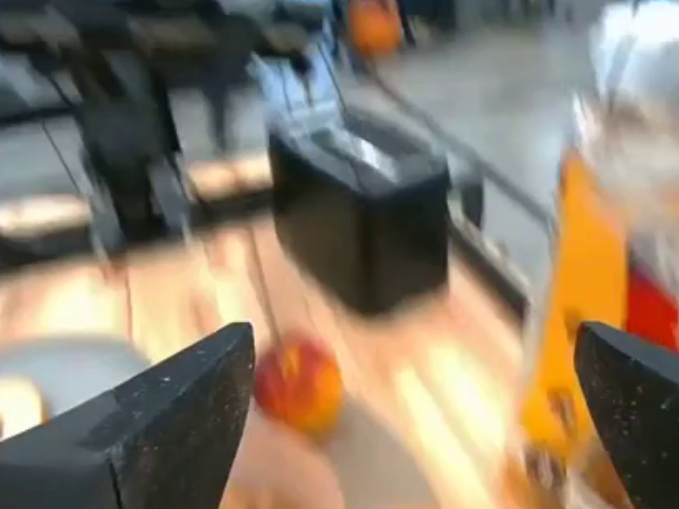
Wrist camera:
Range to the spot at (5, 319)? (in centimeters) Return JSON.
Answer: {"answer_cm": 62.3}
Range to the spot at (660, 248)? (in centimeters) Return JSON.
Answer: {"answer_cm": 23.8}
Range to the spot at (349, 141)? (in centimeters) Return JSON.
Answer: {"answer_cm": 58.3}
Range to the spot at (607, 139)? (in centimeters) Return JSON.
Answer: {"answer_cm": 23.9}
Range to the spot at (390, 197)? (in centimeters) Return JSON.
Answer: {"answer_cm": 50.7}
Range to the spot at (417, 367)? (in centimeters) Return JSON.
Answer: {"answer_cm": 52.4}
